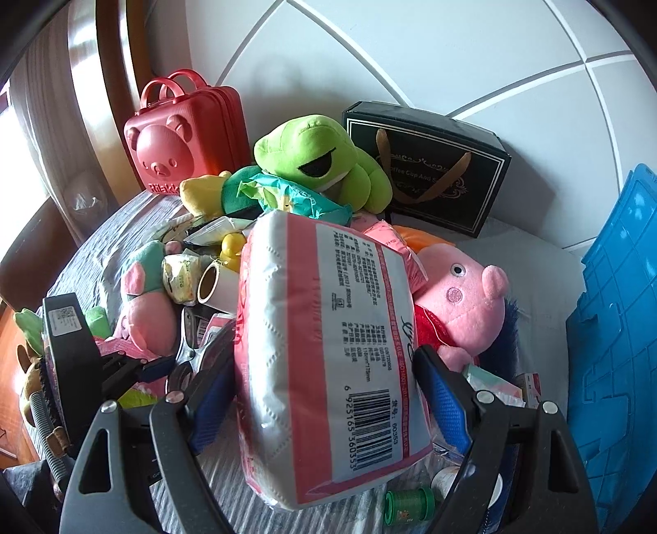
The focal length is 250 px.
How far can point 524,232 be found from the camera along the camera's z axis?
1.416ft

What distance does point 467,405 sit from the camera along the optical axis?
0.222 feet

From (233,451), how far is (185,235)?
0.292 meters

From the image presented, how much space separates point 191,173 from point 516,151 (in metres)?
0.647

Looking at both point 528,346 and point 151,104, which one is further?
point 151,104

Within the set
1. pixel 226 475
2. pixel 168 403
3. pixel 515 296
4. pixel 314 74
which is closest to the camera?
pixel 168 403

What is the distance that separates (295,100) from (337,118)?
106 mm

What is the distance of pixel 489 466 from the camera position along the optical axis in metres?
0.041

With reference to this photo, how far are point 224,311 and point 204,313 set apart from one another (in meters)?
0.034

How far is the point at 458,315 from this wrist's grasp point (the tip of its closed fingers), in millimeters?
131

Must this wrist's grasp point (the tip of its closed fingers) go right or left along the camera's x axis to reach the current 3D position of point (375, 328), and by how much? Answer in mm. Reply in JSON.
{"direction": "right", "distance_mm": 19}

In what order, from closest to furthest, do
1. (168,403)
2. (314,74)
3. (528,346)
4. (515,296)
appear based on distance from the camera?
(168,403) < (528,346) < (515,296) < (314,74)

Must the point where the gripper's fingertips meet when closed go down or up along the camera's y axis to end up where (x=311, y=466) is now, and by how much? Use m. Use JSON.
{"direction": "down", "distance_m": 0.026}

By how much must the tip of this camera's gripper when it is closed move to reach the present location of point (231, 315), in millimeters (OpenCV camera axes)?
(-105, 4, 128)

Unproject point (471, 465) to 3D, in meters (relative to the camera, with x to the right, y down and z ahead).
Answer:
(0.037, 0.048, 0.044)

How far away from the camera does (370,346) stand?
97mm

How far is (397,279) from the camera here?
4.75 inches

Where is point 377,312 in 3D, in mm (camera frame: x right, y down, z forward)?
(21, 15, 105)

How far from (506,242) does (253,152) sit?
629 mm

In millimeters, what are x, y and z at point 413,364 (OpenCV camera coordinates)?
(39, 39, 106)

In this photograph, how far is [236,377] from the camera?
3.46 inches

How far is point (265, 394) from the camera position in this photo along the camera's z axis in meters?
0.074

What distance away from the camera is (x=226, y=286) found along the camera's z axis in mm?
241

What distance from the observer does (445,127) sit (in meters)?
0.312

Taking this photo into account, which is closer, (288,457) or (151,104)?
(288,457)

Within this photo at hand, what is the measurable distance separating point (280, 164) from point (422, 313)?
0.736 ft

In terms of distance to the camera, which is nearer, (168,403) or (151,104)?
(168,403)
